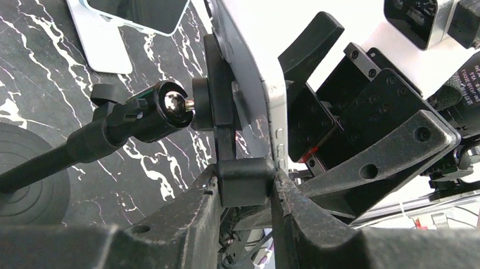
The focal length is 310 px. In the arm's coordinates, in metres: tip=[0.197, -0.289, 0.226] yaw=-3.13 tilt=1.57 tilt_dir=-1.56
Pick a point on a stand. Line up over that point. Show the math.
Stand: pixel (108, 58)
Spot straight below the gripper: (8, 251)
Gap right in the image ≈ 0.001 m
Gap up in the image ≈ 0.246 m
Image right, in the arm's axes = (cos(yaw), sin(yaw)) = (cos(-3.13), sin(-3.13)) = (-1.000, -0.012)
Image up, in the arm's axes = (-sin(yaw), cos(yaw)) = (0.012, -1.000)
Move = gap right × image right + gap up × image up = 0.001 × (-1.000, -0.012) + 0.246 × (0.012, -1.000) = (0.002, -0.246) m
New position = tip + move = (0.197, -0.289) + (0.002, -0.246) = (0.199, -0.535) m
Distance to move = √(0.002² + (-0.246)²) = 0.246 m
Lined up to begin with (within 0.02 m)? 0.246 ≥ 0.02, so no
